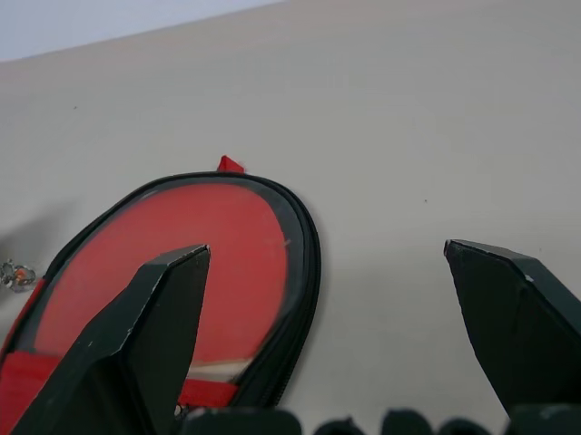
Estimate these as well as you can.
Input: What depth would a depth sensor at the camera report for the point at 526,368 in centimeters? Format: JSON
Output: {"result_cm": 6.9}
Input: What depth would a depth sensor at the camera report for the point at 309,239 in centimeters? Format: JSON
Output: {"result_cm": 18.8}
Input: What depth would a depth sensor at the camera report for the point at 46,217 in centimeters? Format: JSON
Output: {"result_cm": 27.9}
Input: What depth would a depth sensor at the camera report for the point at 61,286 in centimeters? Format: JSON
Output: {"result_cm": 21.5}
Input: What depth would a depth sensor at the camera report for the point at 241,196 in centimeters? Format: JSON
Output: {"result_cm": 22.7}
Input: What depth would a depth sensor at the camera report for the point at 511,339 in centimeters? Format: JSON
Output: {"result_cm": 7.3}
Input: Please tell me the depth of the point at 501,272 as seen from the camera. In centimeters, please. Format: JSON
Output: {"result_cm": 7.6}
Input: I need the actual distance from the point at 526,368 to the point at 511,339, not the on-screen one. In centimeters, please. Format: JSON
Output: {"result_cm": 0.6}
